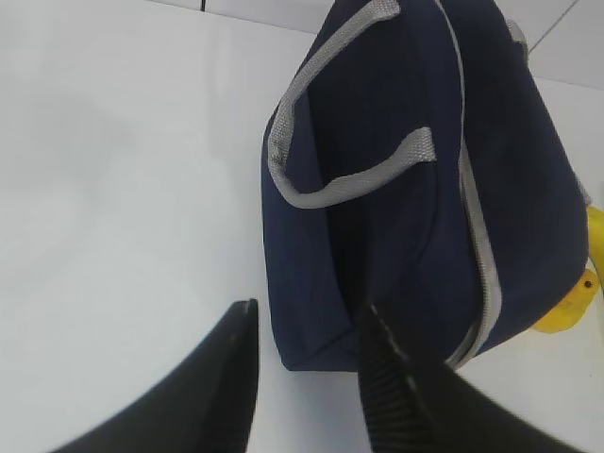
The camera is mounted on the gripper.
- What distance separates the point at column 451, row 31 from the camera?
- 25.8 centimetres.
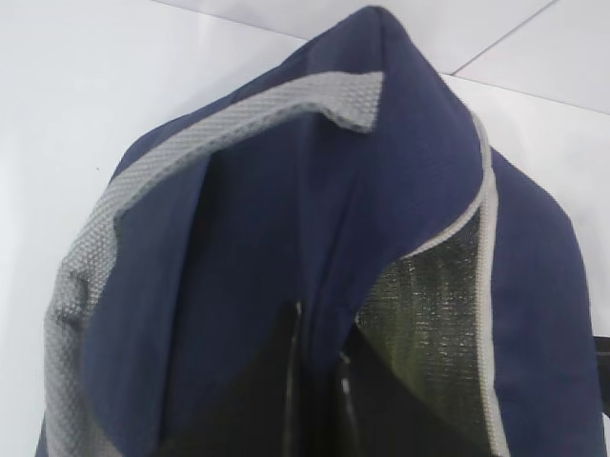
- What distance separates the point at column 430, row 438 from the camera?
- 6.4 centimetres.
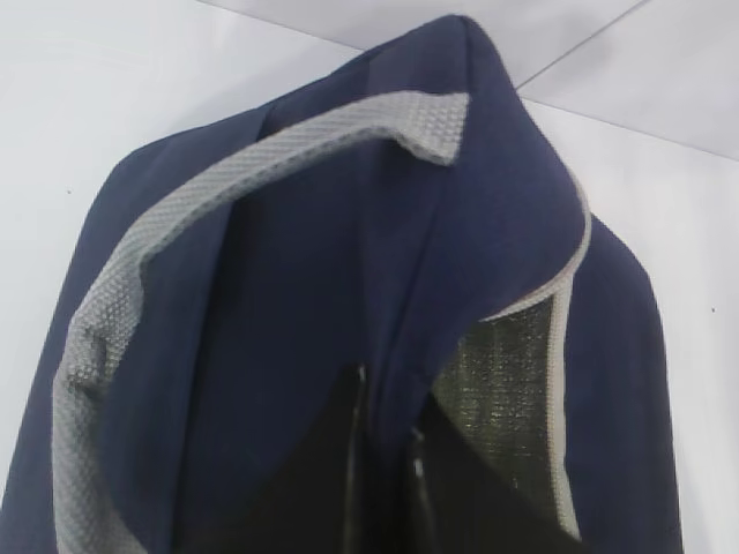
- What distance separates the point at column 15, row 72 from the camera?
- 31.9 centimetres.
